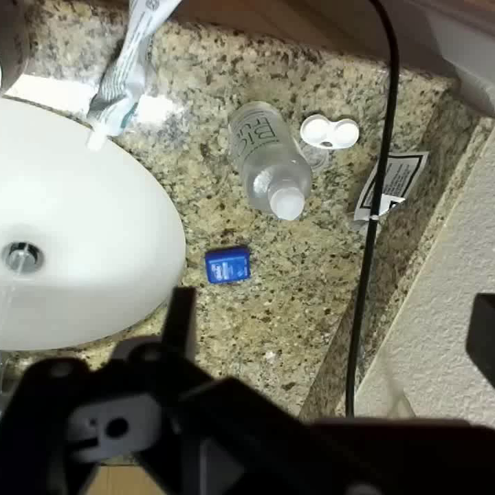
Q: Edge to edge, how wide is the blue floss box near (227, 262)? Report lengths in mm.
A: 50
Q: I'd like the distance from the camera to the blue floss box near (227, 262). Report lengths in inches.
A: 23.1
